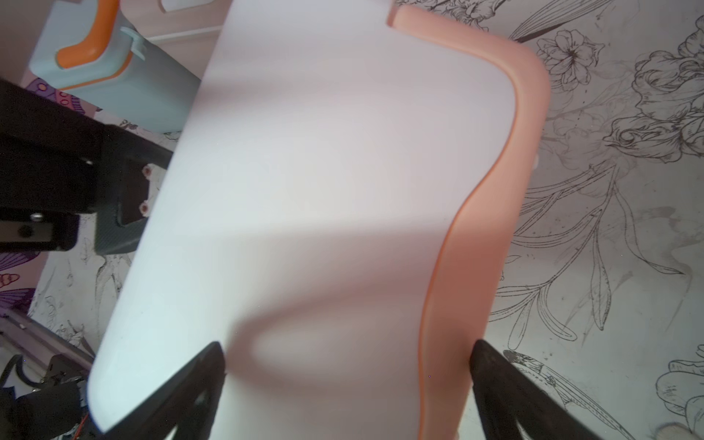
range to the surface at (x=507, y=54) - 97 millimetres
the surface at (x=429, y=406) depth value - 93 millimetres
viewer distance to the surface at (x=168, y=18) - 243 millimetres
